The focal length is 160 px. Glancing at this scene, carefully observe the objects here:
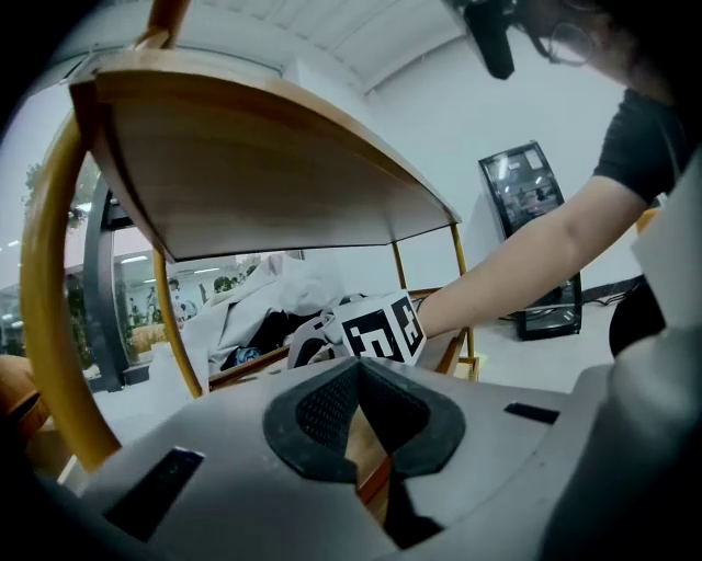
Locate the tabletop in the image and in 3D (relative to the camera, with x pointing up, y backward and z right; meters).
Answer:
(253, 165), at (0.068, -0.079, -0.060)

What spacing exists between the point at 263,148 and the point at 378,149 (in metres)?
0.070

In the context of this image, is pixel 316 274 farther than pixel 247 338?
Yes

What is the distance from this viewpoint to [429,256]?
1.244 meters

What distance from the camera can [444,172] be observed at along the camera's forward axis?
110.1 cm

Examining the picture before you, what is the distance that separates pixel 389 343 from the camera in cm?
13.4

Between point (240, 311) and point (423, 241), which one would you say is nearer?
point (240, 311)

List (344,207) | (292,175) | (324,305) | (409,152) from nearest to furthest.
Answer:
(292,175), (344,207), (324,305), (409,152)

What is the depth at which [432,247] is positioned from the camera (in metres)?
1.215

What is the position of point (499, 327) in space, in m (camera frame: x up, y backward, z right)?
(-0.338, -0.912, 1.017)

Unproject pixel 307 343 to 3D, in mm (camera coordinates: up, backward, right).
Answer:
(-87, -210, -62)

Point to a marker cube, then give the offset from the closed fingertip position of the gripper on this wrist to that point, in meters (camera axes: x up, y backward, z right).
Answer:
[378, 330], offset (0.009, -0.029, 0.014)

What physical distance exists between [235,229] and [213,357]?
0.406 metres

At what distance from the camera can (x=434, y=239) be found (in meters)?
1.195

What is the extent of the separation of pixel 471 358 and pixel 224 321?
82.5 cm

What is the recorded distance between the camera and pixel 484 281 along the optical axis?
177mm

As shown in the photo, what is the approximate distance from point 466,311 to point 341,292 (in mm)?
498

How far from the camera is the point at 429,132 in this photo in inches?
42.47

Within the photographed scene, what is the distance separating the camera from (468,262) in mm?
1138
